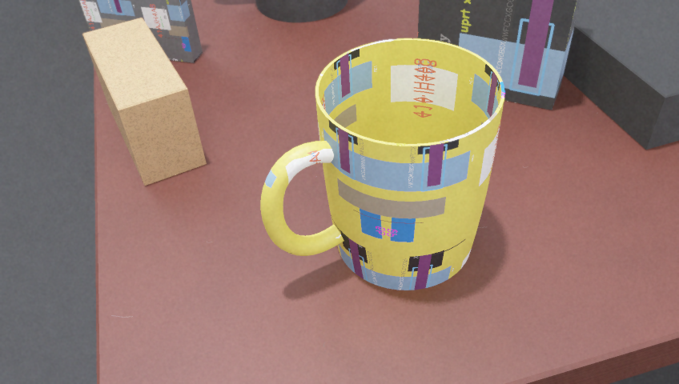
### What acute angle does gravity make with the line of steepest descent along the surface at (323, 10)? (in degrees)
8 degrees

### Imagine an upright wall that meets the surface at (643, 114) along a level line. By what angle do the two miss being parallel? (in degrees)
0 degrees

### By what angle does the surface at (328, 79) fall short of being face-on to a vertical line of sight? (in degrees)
90 degrees

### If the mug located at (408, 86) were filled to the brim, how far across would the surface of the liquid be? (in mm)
80 millimeters

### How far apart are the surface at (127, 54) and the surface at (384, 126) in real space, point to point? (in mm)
169 millimeters

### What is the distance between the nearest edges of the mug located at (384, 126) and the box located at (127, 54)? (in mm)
95 millimeters

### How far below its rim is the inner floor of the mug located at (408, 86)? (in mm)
96 millimeters

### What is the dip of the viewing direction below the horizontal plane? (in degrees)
43 degrees

